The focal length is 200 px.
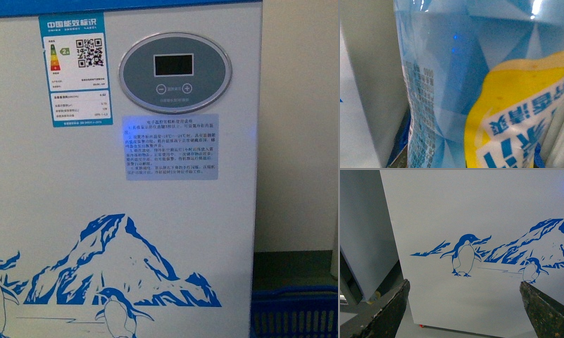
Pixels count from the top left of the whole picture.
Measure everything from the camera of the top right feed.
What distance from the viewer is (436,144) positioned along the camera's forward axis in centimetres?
5.9

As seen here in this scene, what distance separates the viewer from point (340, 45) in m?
0.268

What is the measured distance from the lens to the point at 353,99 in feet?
1.055

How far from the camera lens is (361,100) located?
1.063 feet

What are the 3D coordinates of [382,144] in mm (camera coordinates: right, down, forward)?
(-149, 130, 413)

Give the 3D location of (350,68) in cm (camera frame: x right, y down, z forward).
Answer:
(-15.2, -2.2, 29.0)

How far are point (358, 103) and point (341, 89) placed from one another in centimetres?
3.3

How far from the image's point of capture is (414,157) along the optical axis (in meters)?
0.065

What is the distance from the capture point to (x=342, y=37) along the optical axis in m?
0.262

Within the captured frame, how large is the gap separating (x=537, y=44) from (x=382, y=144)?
1.377 feet

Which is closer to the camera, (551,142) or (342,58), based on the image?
(342,58)

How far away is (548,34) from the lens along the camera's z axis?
0.173ft

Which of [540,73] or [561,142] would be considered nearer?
[540,73]

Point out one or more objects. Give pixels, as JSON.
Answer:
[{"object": "drink bottle", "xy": [450, 91]}]

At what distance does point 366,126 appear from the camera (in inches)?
13.76

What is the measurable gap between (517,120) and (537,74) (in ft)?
0.046

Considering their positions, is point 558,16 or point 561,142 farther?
point 561,142
